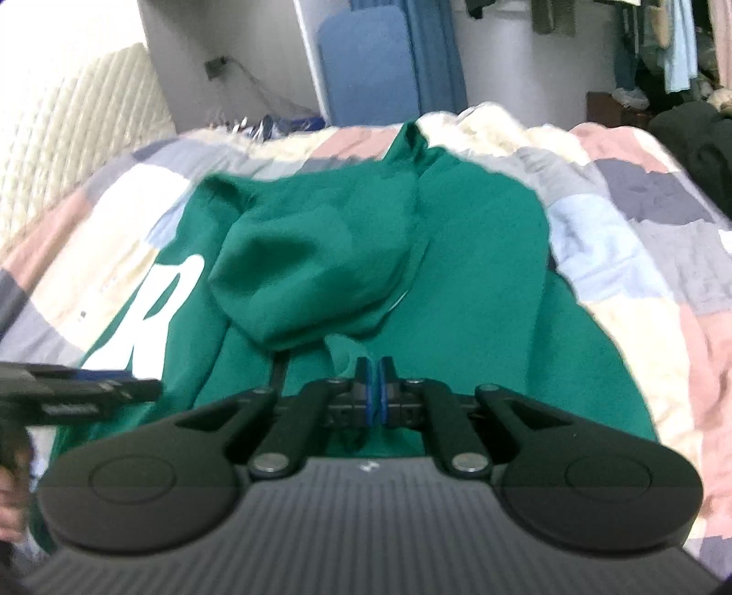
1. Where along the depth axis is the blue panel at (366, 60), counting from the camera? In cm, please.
119.1 cm or so.
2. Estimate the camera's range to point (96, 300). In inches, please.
I'd estimate 17.5 in.
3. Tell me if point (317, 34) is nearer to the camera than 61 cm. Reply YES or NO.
NO
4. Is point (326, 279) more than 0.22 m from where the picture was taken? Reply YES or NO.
YES
